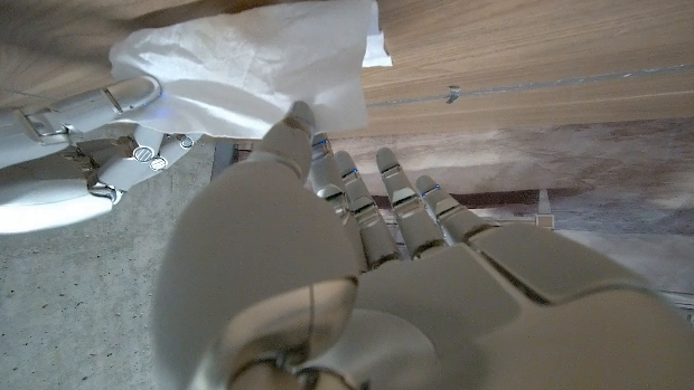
Q: Farther one, the point at (495, 74) or the point at (502, 131)?
A: The more distant is the point at (502, 131).
Q: What's farther from the viewpoint: the point at (521, 35) or the point at (603, 111)?
A: My answer is the point at (603, 111).
Q: What is the true 3D distance from the point at (619, 192) to the point at (495, 74)?
A: Straight line: 38.5 centimetres.
Q: The point at (81, 213) or the point at (502, 146), farther from camera?
A: The point at (502, 146) is farther.
Q: In the actual world, the point at (502, 131) is how far from the point at (81, 213)?
A: Somewhere around 66.1 centimetres.
